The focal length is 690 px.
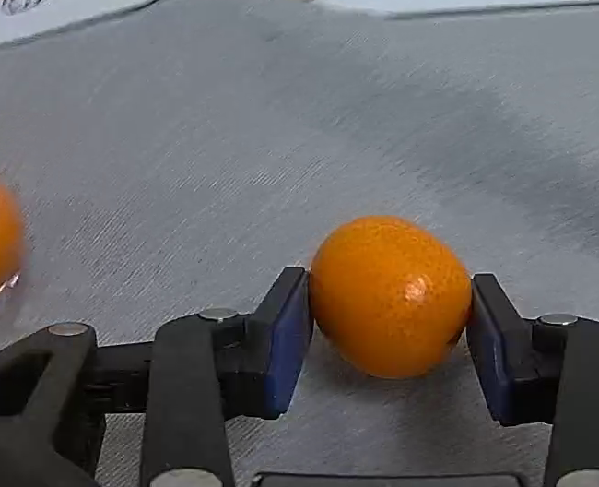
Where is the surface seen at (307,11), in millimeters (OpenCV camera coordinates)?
(2, -95, 274)

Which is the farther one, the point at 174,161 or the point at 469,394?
the point at 174,161

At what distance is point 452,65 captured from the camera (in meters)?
0.258

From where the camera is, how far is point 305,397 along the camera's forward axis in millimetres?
158

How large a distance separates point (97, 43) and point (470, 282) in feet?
0.687

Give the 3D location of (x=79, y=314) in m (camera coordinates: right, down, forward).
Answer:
(-0.059, 0.020, 0.180)

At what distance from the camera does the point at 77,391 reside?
84 millimetres

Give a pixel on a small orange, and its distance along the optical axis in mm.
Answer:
(391, 296), 124 mm

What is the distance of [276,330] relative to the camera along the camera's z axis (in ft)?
0.355

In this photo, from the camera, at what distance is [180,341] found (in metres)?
0.094

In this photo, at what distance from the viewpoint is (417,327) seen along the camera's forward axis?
0.124 meters

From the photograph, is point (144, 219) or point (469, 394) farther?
point (144, 219)

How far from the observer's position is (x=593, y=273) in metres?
0.177

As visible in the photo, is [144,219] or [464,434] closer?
[464,434]

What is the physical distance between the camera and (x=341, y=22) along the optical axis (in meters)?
0.271

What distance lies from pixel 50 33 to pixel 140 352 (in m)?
0.238

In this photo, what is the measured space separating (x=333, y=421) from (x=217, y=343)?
62 mm

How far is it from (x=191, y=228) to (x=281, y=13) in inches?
4.59
